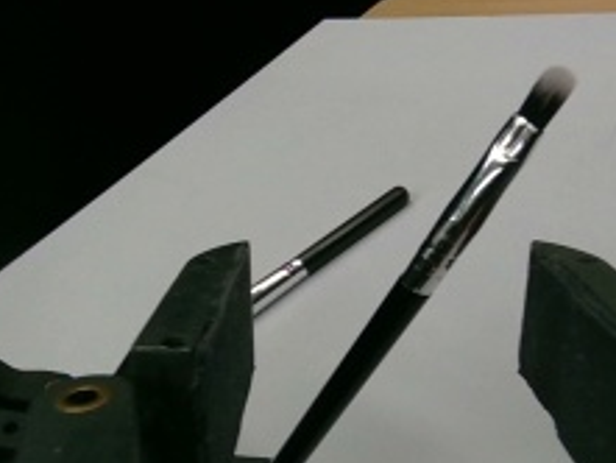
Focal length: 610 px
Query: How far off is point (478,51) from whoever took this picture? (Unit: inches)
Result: 17.6
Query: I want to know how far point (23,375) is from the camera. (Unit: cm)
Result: 15.2
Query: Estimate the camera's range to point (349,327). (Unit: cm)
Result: 28.9
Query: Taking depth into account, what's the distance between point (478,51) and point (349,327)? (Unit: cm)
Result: 26.2
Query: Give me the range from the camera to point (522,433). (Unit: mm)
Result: 213
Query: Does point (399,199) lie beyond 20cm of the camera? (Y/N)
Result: Y
